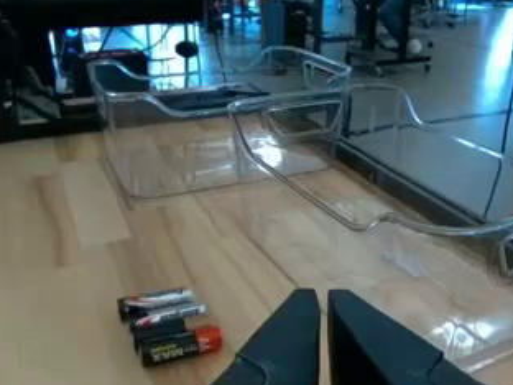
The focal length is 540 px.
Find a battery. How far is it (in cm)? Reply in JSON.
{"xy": [198, 341], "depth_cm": 31.9}
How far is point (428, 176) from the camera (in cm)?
53.2
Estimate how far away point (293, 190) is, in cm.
53.8
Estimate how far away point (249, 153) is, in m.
0.616
